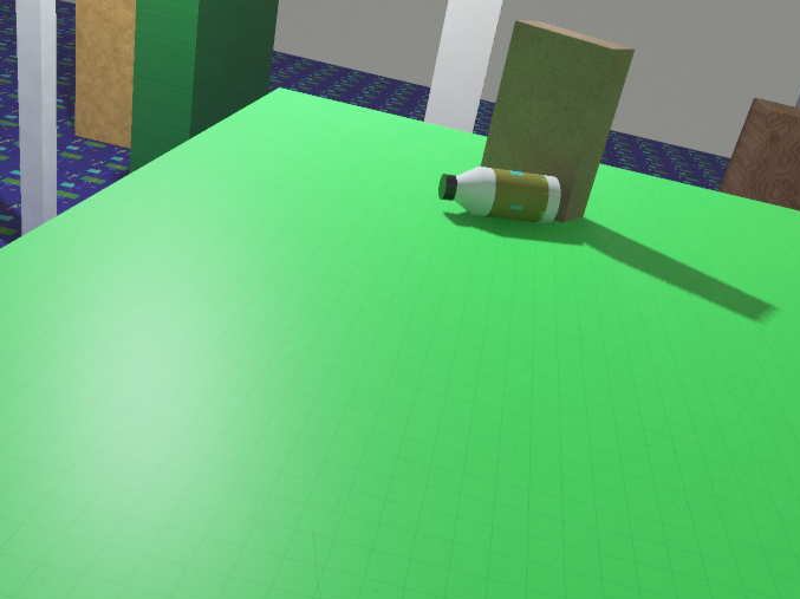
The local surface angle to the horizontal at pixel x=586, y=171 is 90 deg.
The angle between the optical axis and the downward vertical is 64 deg.
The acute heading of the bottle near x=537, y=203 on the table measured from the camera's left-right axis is 11 deg.
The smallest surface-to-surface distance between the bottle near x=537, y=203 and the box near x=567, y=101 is 5mm.
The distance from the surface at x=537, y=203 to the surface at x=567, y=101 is 129mm.
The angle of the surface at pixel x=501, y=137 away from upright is 0 deg.
